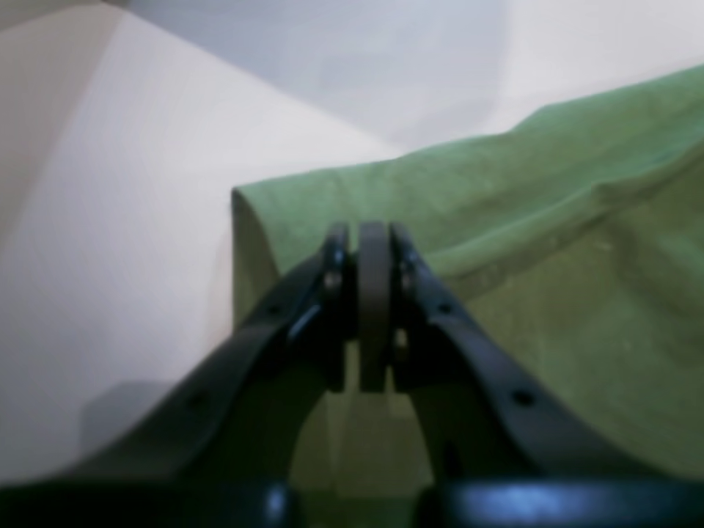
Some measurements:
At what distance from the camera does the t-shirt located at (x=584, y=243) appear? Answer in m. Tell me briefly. 0.163 m from the camera.
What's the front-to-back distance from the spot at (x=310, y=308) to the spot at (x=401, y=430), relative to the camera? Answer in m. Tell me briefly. I'd say 0.062 m.
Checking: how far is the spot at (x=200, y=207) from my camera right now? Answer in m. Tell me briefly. Estimated at 0.178 m.
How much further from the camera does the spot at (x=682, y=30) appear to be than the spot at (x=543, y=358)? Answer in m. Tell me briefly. by 0.033 m
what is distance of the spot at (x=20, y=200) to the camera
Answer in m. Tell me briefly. Roughly 0.178 m.
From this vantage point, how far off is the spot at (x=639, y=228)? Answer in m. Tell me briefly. Roughly 0.163 m from the viewpoint.
